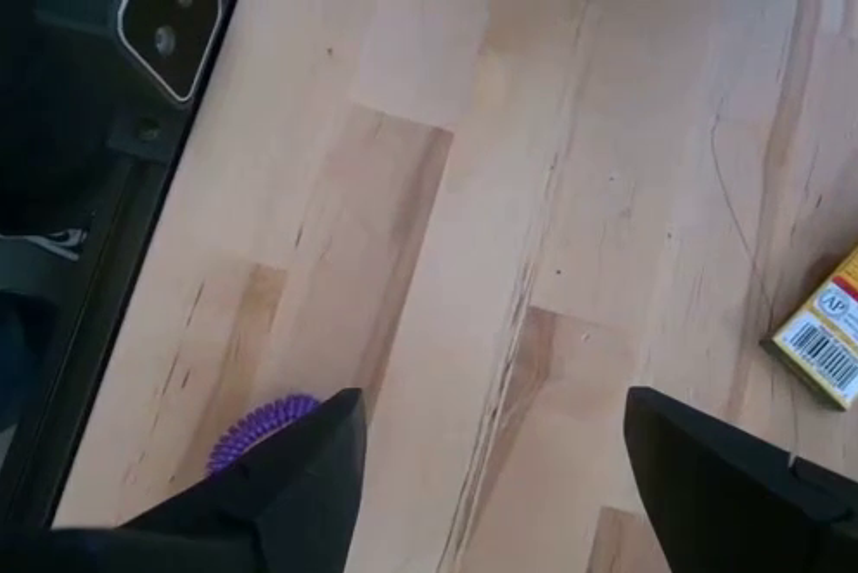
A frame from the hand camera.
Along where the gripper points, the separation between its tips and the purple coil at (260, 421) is 69 millimetres.
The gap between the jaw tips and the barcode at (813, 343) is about 152 millimetres.
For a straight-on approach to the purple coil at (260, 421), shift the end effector 77 millimetres left and 46 millimetres down.
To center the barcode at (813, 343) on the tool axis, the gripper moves 120 millimetres right and 26 millimetres down.
